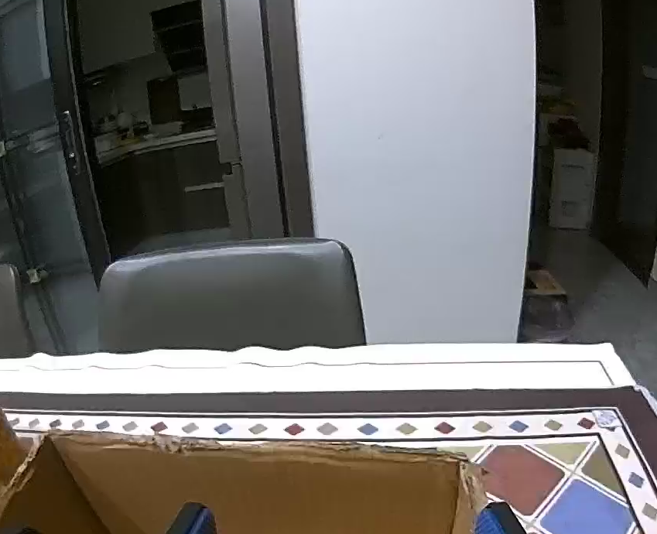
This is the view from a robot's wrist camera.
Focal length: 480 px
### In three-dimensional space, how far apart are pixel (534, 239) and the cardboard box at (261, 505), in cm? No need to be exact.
~311 centimeters.

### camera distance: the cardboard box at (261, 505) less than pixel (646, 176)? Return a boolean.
True

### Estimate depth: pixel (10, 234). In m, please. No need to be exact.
~1.53 meters.

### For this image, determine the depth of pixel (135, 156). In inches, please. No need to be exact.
~128 inches.

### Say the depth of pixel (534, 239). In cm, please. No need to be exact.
~298 centimeters.

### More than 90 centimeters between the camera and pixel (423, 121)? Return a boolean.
True

